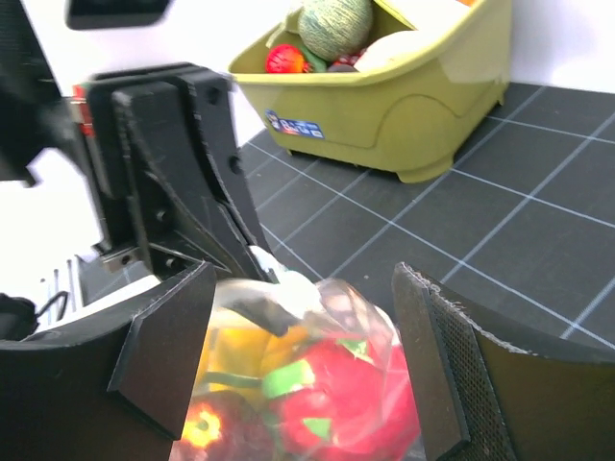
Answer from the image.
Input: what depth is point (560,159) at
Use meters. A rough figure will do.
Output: Close to 0.41m.
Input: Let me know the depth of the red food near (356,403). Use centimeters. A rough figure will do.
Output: Estimated at 23cm.
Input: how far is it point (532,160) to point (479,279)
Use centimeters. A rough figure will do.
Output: Estimated: 17cm.
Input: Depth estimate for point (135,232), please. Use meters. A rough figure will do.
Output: That's 0.19m.
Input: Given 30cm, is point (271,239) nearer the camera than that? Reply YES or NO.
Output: NO.
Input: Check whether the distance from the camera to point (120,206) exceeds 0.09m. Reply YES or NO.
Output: YES.
